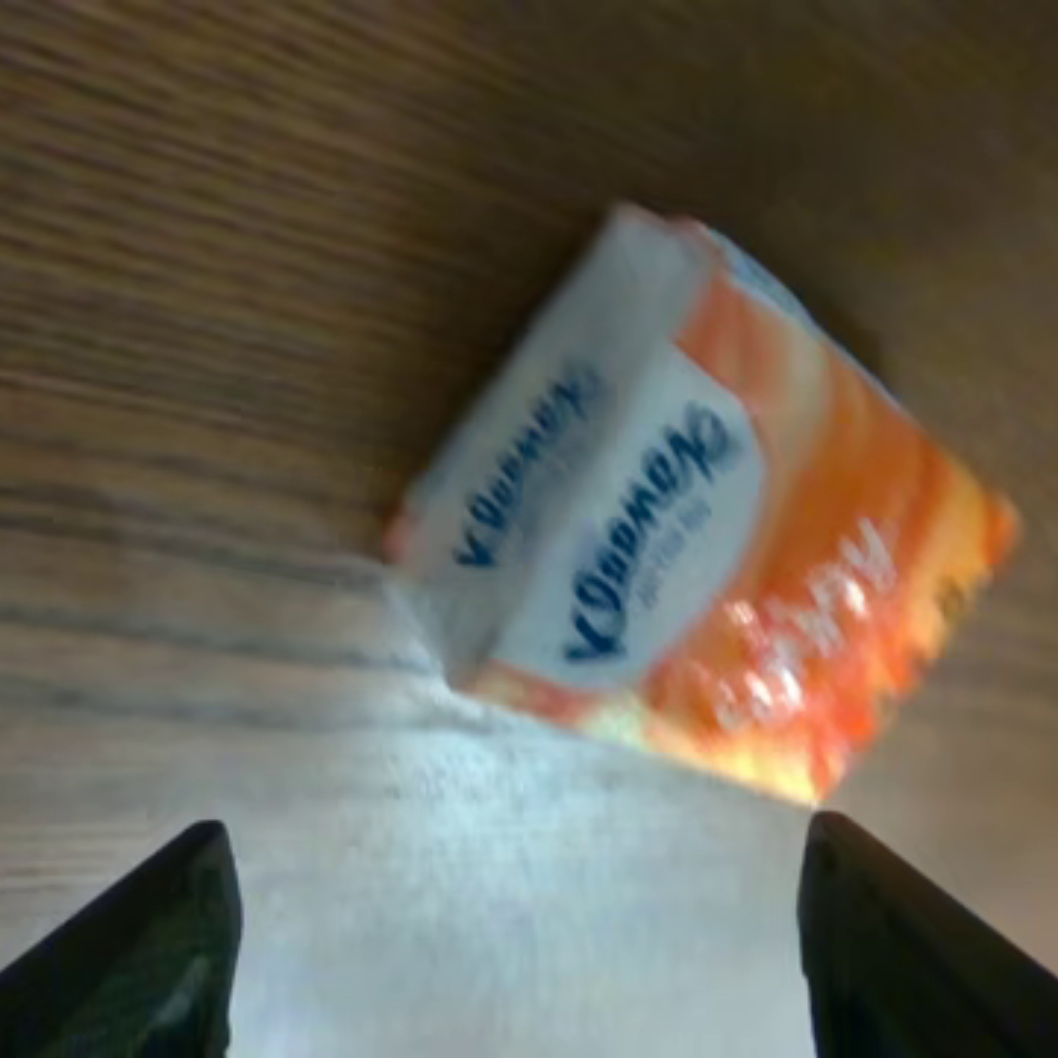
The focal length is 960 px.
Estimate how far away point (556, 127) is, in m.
0.104
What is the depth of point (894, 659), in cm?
13.3
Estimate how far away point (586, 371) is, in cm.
10.5
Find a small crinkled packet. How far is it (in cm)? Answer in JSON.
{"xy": [695, 545], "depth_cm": 10.6}
